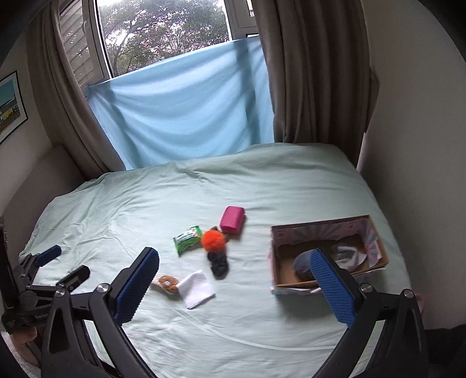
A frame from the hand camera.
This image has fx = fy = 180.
How far apart, point to point, are the pink pouch at [232, 222] and the cloth at [194, 289]? Answer in mm. Roughly is fine. -> 252 mm.
Let's figure out how wide the pink pouch at [232, 222] is. Answer in mm. Roughly is fine. -> 76 mm.
How far into the scene is the pink pouch at [232, 222], counting from the camera? Answer in mm. Roughly is fine. -> 596 mm.
